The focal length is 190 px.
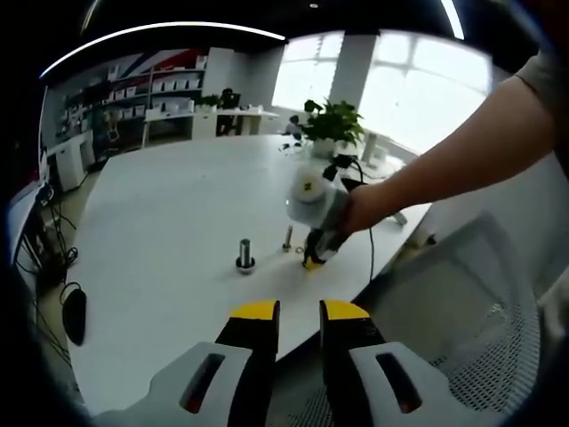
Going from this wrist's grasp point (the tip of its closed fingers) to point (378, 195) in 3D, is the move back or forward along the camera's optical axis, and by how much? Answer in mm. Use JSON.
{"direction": "forward", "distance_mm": 110}

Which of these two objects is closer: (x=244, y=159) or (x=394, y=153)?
(x=244, y=159)

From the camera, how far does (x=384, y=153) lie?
1.514 m

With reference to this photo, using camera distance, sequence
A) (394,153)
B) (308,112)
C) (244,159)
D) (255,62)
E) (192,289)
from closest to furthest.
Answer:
(192,289)
(244,159)
(308,112)
(394,153)
(255,62)

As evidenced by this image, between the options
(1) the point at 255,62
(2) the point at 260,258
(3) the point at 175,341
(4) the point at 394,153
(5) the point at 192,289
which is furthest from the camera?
(1) the point at 255,62

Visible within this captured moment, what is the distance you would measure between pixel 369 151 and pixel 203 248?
1205 mm

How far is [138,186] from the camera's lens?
0.472 m

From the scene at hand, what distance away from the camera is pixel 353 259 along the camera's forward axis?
0.412 m

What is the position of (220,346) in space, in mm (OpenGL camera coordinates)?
(-31, -52, -58)

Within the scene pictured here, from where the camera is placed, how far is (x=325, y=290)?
1.078 ft

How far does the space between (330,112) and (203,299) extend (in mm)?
1053

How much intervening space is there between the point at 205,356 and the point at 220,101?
150.75 inches

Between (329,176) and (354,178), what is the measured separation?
701 millimetres

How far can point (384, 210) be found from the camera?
23.5 cm

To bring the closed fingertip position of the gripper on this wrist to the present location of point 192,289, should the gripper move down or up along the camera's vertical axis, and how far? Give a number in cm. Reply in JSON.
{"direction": "down", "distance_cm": 7.2}

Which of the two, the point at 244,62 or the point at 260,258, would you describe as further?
the point at 244,62

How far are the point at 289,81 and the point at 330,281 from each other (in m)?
4.379

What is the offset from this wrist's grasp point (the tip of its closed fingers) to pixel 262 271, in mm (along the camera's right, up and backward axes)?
(-61, -50, -213)

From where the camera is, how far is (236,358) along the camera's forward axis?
0.174 feet

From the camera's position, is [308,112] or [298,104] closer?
[308,112]

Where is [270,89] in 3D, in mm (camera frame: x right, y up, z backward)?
(-649, 3143, -3827)

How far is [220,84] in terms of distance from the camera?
13.056 feet

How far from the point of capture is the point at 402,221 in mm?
582

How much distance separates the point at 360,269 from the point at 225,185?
0.469 m

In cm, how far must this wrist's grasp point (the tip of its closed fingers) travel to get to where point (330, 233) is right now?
16.4

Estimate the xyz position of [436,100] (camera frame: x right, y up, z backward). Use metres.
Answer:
(1.835, 1.540, -1.617)

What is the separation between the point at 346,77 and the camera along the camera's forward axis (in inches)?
90.72
